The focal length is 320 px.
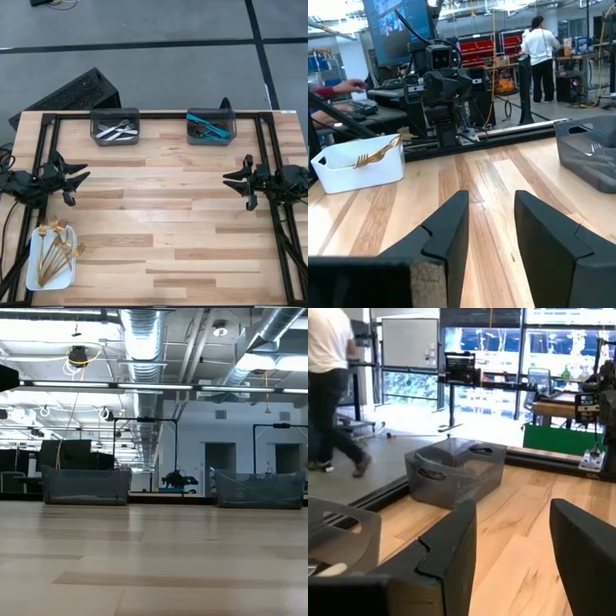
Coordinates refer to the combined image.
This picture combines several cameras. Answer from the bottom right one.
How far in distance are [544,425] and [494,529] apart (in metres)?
1.553

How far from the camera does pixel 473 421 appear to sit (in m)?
4.607

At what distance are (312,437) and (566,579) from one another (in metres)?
3.493

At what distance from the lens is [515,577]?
383 millimetres

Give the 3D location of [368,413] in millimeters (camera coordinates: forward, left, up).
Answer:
(4843, 1396, 718)

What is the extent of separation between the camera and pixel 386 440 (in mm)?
4145

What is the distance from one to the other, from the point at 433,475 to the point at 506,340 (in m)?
4.267

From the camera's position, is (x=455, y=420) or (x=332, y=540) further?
(x=455, y=420)

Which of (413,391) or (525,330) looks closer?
(525,330)

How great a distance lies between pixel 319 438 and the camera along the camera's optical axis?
3.298 meters

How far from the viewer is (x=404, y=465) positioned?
10.587 ft

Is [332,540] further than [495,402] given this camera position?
No

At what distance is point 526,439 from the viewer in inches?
77.77

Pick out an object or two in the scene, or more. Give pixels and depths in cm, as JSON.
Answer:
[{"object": "whiteboard", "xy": [409, 342], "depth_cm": 501.1}]

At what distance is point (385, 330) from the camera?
5119 mm

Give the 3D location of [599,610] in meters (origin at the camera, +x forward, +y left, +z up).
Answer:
(0.069, -0.031, -0.033)

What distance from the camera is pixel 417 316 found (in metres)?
4.884

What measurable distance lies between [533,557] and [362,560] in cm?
21.9
